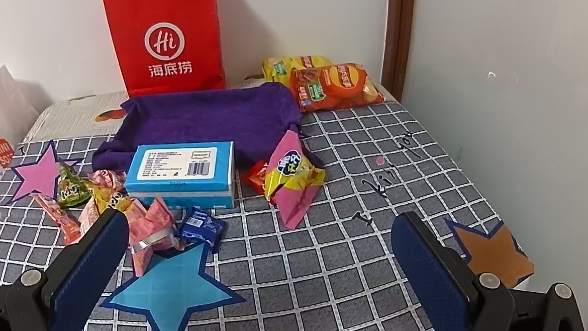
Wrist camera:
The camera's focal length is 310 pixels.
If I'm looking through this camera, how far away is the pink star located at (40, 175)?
49.5 cm
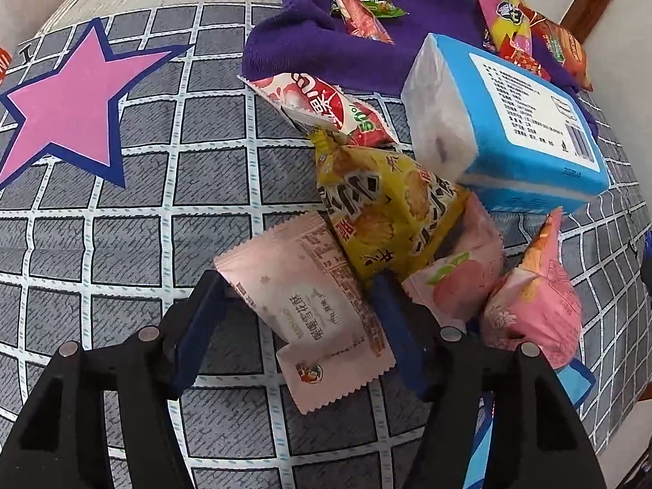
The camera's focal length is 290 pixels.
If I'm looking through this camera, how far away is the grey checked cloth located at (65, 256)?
10.9 cm
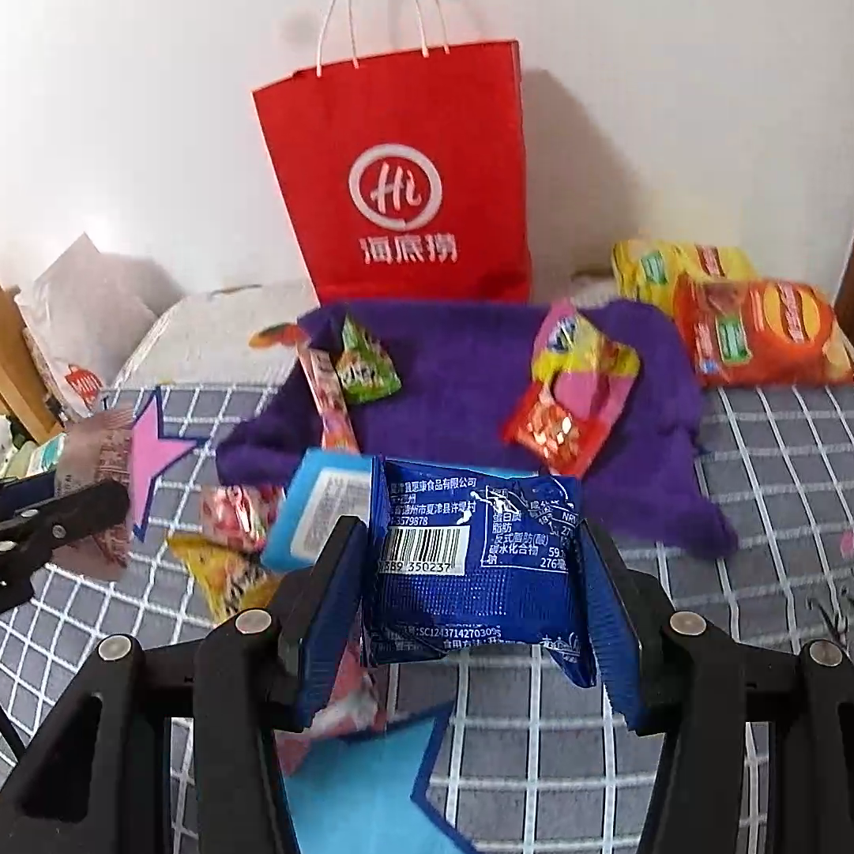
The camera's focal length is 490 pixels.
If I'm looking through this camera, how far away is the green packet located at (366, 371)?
41.1 cm
